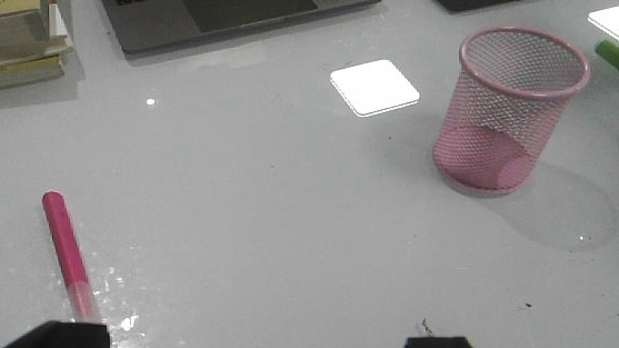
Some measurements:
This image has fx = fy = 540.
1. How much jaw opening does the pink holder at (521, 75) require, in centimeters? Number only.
7.8
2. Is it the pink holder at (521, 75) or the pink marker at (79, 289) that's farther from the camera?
pink holder
